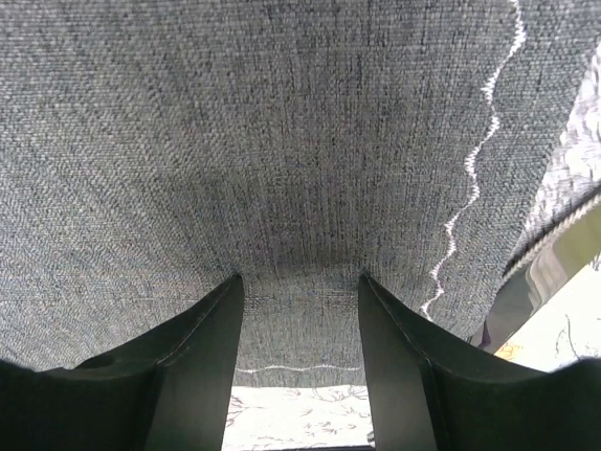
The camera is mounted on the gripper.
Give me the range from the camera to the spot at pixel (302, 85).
0.097 metres

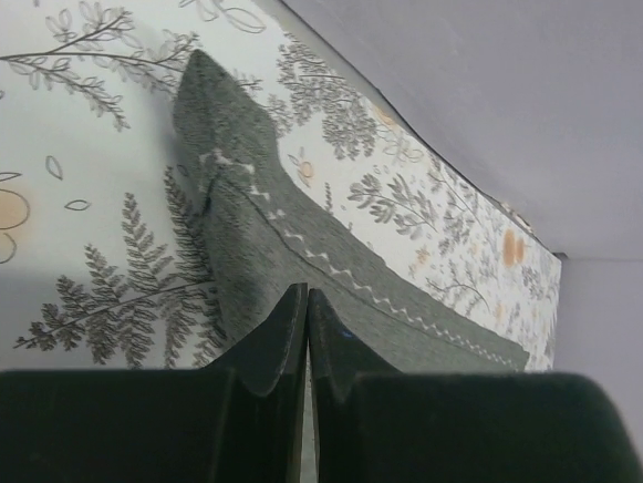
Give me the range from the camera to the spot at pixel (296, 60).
0.200 metres

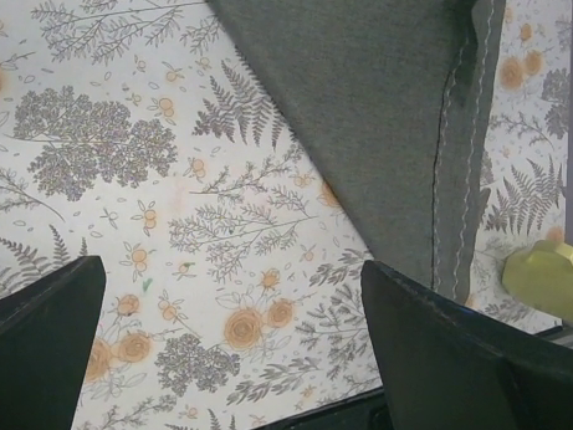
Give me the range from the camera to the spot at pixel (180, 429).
0.451 metres

